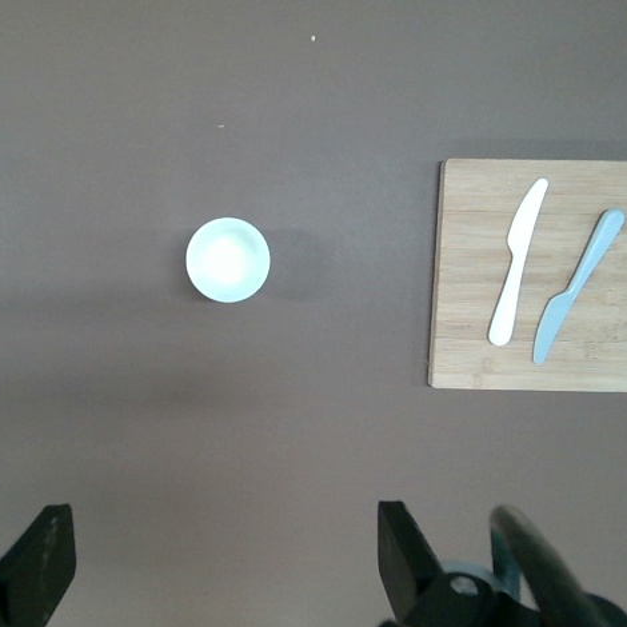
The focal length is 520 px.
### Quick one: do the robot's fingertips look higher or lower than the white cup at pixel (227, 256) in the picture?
lower

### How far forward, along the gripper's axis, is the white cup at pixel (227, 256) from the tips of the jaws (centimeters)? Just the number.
33.6

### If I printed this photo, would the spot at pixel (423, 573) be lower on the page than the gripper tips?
yes

